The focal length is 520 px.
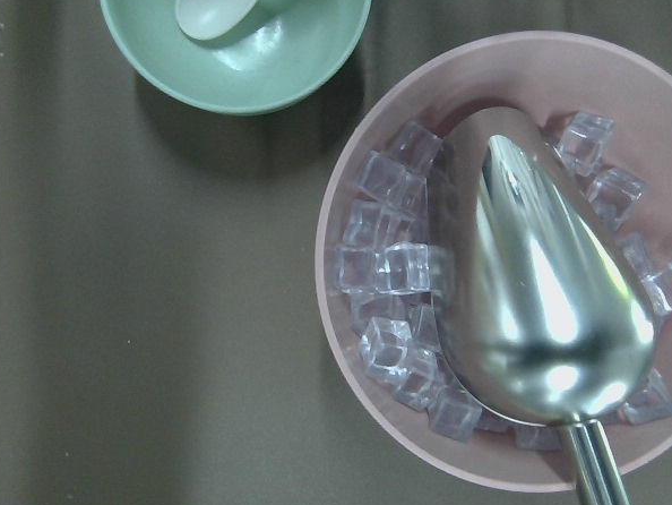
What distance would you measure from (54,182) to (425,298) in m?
0.226

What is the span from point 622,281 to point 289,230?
179mm

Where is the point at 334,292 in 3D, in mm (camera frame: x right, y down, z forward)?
(-1, 19, 241)

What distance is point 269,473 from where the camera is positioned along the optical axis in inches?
12.38

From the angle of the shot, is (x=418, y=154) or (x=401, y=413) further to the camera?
(x=418, y=154)

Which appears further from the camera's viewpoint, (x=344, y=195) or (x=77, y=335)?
(x=77, y=335)

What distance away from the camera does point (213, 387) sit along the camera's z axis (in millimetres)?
313

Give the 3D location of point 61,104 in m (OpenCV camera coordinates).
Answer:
(-0.163, -0.088, 0.308)

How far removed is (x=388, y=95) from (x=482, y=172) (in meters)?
0.061

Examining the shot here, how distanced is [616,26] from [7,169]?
0.384m

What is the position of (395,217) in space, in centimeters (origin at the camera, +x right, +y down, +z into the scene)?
(3.1, -1.8, 27.1)

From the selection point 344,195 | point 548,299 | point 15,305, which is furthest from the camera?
point 15,305

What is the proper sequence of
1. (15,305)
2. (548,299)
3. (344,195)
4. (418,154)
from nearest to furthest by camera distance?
(548,299), (344,195), (418,154), (15,305)

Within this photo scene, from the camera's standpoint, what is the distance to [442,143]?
0.881 ft

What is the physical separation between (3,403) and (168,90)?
208 millimetres

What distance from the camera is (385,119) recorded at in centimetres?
23.8

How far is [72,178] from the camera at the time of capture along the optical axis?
0.308 meters

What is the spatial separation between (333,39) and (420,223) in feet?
0.384

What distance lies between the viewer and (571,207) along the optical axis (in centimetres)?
24.1

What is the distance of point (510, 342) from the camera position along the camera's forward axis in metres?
0.227

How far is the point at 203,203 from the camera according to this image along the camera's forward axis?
0.314 m

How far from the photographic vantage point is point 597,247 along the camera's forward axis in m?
0.234
